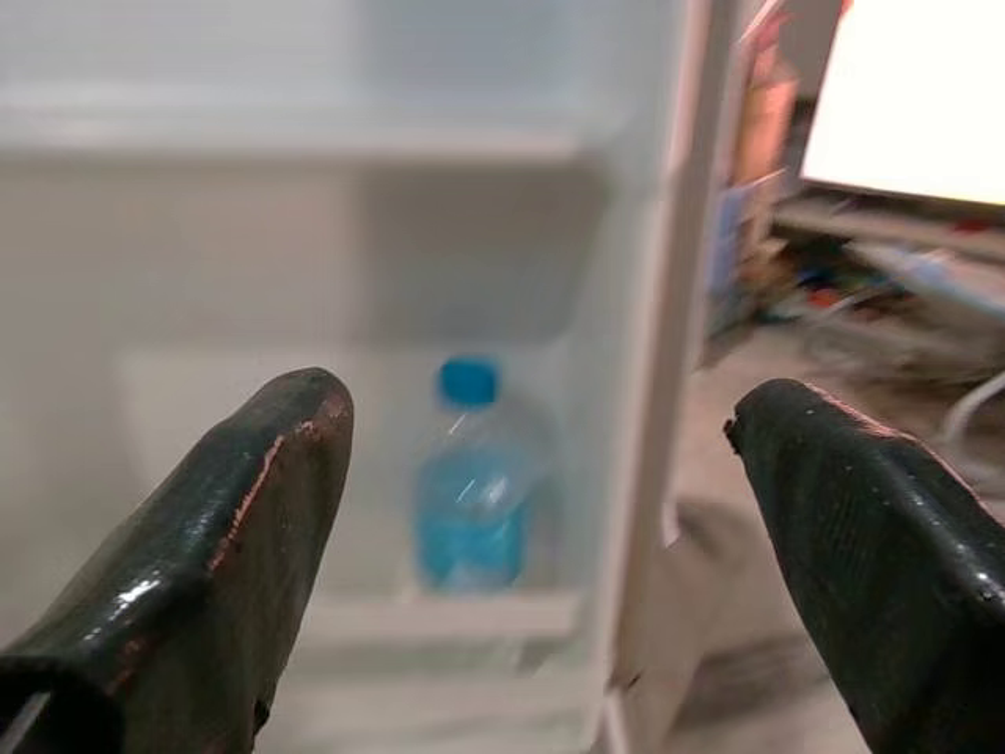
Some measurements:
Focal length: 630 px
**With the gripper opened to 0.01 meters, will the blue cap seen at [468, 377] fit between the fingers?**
No.

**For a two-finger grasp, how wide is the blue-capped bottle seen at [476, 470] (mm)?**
63 millimeters wide.

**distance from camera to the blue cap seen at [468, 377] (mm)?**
Roughly 303 millimeters from the viewpoint.

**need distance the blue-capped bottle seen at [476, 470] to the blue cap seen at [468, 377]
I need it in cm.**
About 5.2 centimeters.

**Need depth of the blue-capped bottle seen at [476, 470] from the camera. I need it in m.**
About 0.324 meters.

